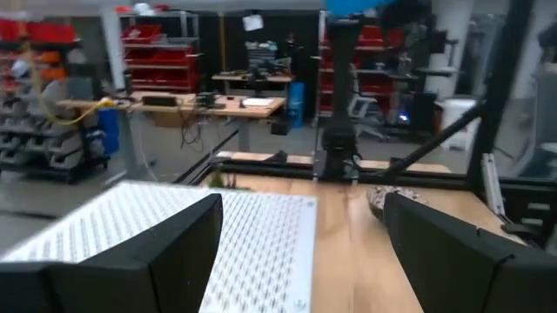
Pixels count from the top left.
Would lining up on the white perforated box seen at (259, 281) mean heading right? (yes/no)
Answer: No.
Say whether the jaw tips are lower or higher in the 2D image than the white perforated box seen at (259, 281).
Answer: Higher.
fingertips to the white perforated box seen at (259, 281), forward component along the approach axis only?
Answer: Approx. 0.111 metres.
